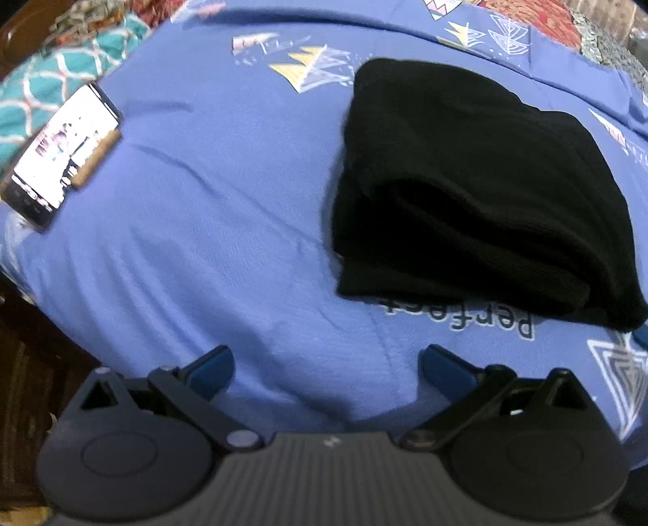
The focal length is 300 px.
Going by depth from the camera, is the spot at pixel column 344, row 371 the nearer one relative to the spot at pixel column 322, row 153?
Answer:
yep
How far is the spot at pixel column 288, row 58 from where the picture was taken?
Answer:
29.1 centimetres
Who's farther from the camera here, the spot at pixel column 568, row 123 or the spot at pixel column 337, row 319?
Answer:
the spot at pixel column 568, row 123
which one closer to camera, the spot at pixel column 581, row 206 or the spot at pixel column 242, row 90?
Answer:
the spot at pixel column 581, row 206
